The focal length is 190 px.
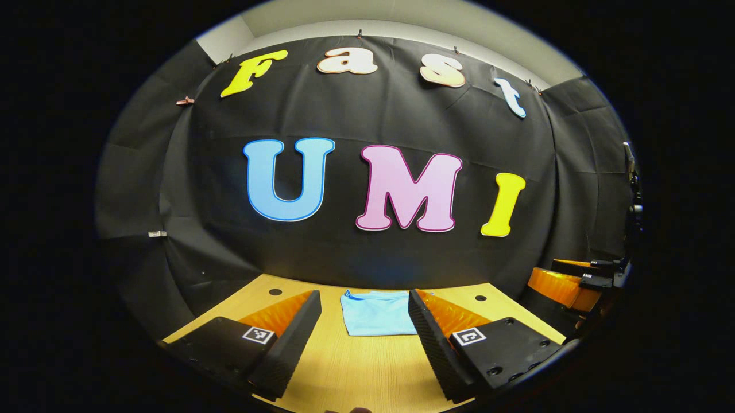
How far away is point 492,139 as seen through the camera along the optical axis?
0.548 metres

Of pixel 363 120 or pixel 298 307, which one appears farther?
pixel 363 120

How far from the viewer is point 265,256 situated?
0.649 m

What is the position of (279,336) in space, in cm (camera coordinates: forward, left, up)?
(6.4, 4.4, -7.3)

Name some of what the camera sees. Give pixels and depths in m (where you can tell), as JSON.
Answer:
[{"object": "wooden table", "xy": [356, 367]}, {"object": "light blue shirt", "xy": [376, 312], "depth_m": 0.516}]

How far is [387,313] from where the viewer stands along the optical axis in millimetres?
512

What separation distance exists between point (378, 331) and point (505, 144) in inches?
34.79

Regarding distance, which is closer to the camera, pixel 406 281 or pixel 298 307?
pixel 298 307

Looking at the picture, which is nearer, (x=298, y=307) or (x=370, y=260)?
(x=298, y=307)

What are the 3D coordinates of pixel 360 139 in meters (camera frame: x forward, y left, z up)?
(0.552, 0.019, 0.260)

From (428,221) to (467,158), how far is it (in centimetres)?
30.0

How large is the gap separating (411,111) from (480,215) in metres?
0.499

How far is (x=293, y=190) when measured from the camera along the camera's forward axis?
56.9 centimetres

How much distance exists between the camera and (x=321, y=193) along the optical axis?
56.9 centimetres

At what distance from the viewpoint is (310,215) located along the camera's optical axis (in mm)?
588

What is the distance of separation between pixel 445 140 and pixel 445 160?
8.4cm

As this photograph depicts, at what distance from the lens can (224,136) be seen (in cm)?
51.7

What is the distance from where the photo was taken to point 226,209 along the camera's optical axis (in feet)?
1.882
